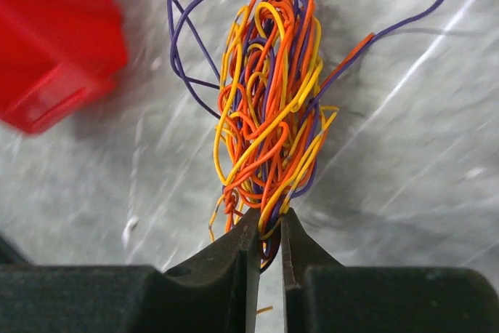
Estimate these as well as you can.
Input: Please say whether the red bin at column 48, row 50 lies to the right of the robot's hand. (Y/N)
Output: N
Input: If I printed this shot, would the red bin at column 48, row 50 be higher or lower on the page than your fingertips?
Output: higher
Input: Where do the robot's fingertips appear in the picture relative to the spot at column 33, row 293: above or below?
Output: above
